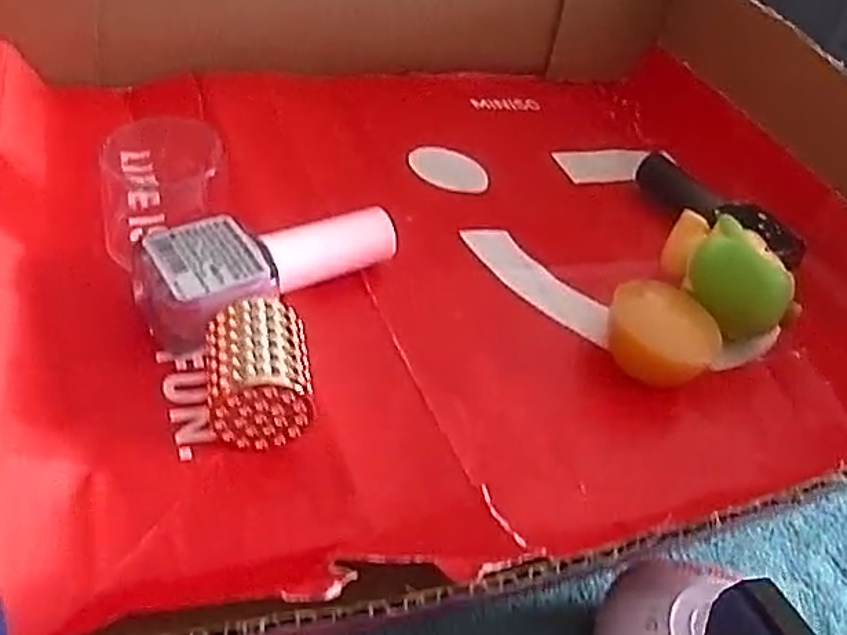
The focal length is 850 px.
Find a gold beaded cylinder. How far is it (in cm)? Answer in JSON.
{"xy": [262, 380], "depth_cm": 19.8}
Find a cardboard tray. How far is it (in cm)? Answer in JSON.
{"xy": [831, 83], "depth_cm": 30.5}
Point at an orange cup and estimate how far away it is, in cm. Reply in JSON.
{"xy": [661, 332], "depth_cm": 24.3}
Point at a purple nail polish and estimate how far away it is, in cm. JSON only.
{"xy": [221, 277], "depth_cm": 22.4}
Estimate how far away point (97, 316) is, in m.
0.234
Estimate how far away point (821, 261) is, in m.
0.311
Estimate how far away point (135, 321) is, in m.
0.237
